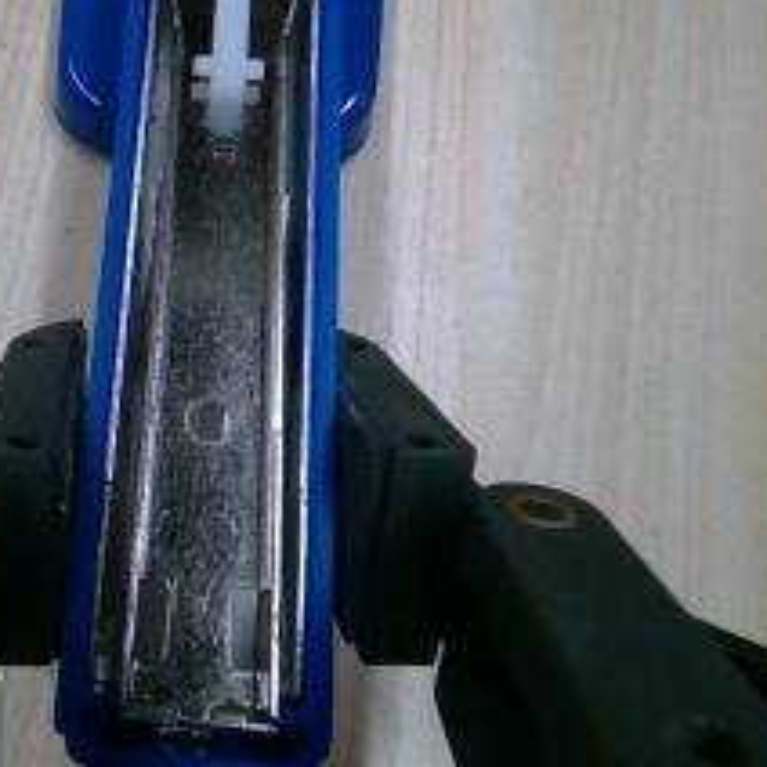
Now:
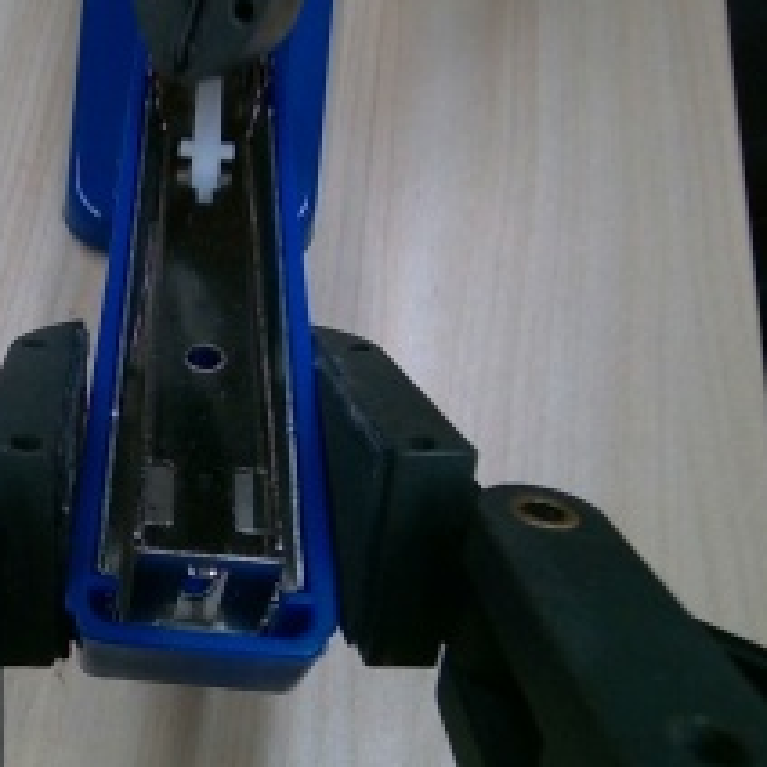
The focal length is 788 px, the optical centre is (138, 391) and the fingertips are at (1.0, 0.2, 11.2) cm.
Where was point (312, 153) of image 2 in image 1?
[368, 36]
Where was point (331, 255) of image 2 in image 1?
[394, 148]
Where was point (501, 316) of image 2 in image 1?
[612, 223]
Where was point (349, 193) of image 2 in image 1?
[415, 71]
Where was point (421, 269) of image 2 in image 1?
[509, 165]
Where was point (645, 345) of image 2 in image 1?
out of view
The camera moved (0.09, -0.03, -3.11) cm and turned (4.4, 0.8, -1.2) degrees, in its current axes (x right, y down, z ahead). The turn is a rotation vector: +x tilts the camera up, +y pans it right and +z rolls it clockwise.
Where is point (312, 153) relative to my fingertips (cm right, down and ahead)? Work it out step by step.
Match in image 1: (368, 36)
Lens distortion: small
Without the rotation = (368, 36) rotated by (-4.4, -0.8, 1.2) degrees = (356, 112)
Shift in x = 356 - 312 = 44 px
Pixels from centre = 356 - 138 = 218 px
Depth = (focal length · move right - pixels from centre · move ahead) / shift = (788 · 0.09 - 218 · (-3.11)) / 44 = (70.92 - (-677.98)) / 44 = 748.9 / 44 = 17.0 cm
Right of the camera = (x - centre x) · depth / focal length = (312 - 138) · 17.0 / 788 = 3.8 cm
Down from the camera = (y - centre y) · depth / focal length = (153 - 391) · 17.0 / 788 = -5.1 cm
From the fingertips = (right, down, depth) - fingertips = (3.8, -5.1, 17.0) - (1.0, 0.2, 11.2) = (2.8, -5.3, 5.8) cm
Is that point where the fingertips would close? no
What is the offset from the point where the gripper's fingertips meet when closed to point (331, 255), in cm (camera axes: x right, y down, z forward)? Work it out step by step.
Match in image 1: (394, 148)
Lens distortion: small
Without the rotation = (394, 148) rotated by (-4.4, -0.8, 1.2) degrees = (381, 219)
Shift in x = 381 - 331 = 50 px
Pixels from centre = 381 - 138 = 243 px
Depth = (focal length · move right - pixels from centre · move ahead) / shift = (788 · 0.09 - 243 · (-3.11)) / 50 = (70.92 - (-755.73)) / 50 = 826.65 / 50 = 16.5 cm
Right of the camera = (x - centre x) · depth / focal length = (331 - 138) · 16.5 / 788 = 4.0 cm
Down from the camera = (y - centre y) · depth / focal length = (255 - 391) · 16.5 / 788 = -2.8 cm
From the fingertips = (right, down, depth) - fingertips = (4.0, -2.8, 16.5) - (1.0, 0.2, 11.2) = (3.0, -3.0, 5.3) cm
Is that point where the fingertips would close? no
